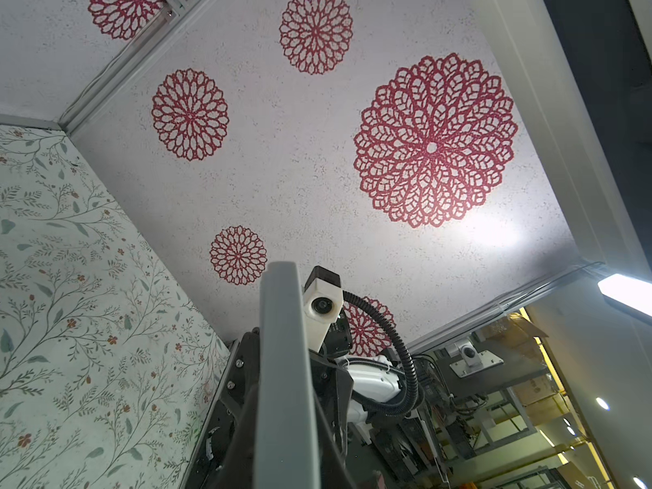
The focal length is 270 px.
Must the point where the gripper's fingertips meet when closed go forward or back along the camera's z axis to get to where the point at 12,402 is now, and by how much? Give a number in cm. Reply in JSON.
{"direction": "forward", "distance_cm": 19.8}

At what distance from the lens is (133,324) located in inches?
20.31

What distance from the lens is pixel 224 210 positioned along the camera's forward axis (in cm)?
73.8

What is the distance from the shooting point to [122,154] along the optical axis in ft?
2.22

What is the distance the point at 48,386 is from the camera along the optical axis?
0.33 metres

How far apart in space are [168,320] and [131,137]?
1.553 ft

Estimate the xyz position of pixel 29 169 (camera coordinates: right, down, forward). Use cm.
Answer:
(-59.5, -14.3, 45.9)

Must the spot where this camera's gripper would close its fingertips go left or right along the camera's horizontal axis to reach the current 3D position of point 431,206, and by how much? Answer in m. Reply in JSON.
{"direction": "right", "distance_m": 0.284}

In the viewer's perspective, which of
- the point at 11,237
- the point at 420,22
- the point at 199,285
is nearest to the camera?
the point at 11,237

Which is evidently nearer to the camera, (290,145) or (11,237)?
(11,237)

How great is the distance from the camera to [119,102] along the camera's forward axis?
642mm

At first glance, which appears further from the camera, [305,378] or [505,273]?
[505,273]

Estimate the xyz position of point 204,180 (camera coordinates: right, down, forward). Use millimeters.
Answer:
(-340, -166, 714)

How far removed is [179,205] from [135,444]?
53.2 cm

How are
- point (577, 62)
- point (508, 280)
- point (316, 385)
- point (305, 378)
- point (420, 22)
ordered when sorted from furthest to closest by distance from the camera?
point (577, 62)
point (508, 280)
point (420, 22)
point (316, 385)
point (305, 378)

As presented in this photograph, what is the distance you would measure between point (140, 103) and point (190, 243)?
371 millimetres

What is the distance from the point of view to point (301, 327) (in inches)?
3.24

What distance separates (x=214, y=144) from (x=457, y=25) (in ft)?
2.05

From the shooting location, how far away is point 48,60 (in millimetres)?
468

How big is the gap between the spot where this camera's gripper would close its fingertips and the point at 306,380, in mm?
28

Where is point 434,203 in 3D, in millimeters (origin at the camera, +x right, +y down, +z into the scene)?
(273, -101, 775)

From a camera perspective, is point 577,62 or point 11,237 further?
point 577,62

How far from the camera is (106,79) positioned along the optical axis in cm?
60.0

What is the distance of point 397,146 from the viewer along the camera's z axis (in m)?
0.73

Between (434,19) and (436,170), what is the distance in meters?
0.31

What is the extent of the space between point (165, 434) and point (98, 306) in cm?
25.9

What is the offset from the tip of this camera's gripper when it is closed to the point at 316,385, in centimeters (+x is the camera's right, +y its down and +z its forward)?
(0.4, 8.5, 19.0)
